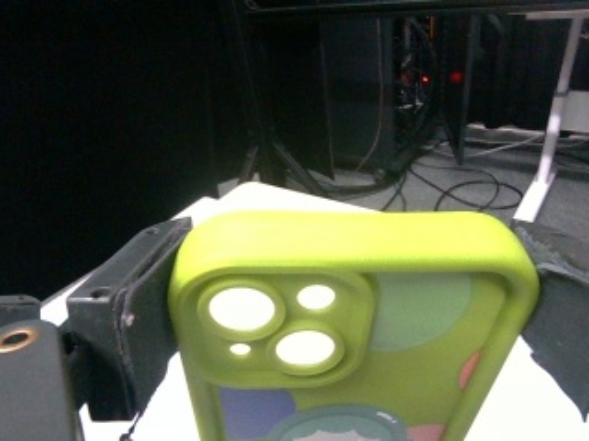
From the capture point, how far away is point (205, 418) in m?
0.09

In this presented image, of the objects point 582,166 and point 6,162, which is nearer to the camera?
point 6,162

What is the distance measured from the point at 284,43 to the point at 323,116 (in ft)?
0.99

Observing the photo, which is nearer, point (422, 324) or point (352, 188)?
point (422, 324)

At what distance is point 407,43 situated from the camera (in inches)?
73.21

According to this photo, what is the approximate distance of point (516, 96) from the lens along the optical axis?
1940mm

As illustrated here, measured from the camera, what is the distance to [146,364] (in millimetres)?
73

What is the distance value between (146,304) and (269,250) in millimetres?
24

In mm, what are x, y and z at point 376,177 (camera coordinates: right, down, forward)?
(378, -199, 1829)

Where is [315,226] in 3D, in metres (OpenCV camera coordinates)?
(0.004, 0.001, 0.078)

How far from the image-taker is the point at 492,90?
78.08 inches

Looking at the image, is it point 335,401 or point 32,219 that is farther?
point 32,219

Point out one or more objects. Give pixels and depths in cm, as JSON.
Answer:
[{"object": "case", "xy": [415, 322], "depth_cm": 8.1}]

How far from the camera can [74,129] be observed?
103.8 cm

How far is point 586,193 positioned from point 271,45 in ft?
4.43

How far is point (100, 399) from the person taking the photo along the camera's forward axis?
0.07 metres

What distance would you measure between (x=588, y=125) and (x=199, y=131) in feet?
4.59

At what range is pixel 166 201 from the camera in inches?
53.99
